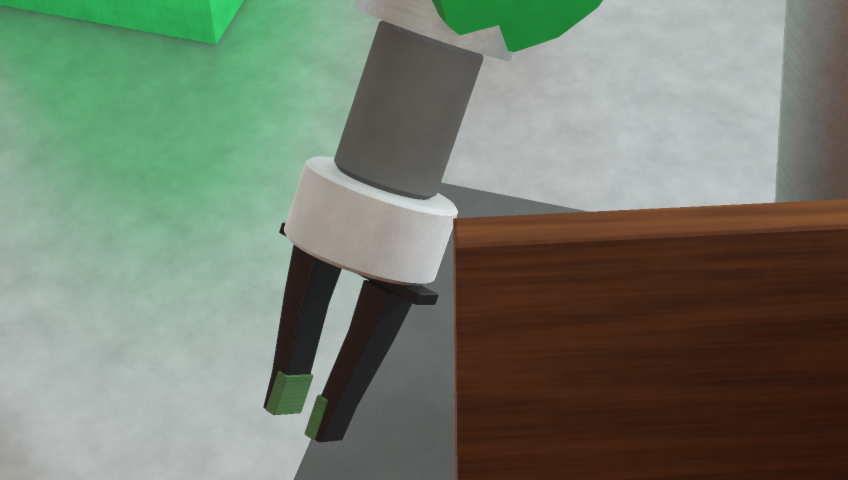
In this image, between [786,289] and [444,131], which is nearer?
[786,289]

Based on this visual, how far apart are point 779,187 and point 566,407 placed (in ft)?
1.044

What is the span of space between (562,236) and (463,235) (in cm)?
3.3

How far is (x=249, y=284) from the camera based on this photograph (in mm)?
2338

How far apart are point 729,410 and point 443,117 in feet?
0.681

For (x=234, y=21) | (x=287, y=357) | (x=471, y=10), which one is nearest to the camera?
(x=471, y=10)

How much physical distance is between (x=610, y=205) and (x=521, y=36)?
1.763 meters

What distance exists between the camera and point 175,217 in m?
2.442

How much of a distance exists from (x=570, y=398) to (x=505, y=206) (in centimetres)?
62.1

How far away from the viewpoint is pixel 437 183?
0.720 m

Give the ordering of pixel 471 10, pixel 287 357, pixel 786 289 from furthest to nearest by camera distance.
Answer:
pixel 287 357, pixel 471 10, pixel 786 289

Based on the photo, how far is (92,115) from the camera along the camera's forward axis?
2.620 meters

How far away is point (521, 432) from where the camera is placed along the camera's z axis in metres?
0.581

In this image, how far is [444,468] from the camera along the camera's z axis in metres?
1.011

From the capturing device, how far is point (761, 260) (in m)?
0.515

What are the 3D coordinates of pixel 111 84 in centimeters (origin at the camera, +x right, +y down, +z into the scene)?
(-55.9, -27.8, 267.6)

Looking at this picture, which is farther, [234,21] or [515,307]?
[234,21]

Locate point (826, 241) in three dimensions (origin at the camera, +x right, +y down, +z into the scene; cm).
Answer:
(13.7, 0.1, 50.9)

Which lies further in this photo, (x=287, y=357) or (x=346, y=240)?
(x=287, y=357)

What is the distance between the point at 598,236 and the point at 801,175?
0.334 metres

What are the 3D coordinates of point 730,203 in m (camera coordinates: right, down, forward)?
(0.500, -0.060, 2.438)

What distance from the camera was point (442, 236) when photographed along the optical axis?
28.21 inches

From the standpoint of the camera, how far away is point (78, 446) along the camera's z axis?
6.991 ft
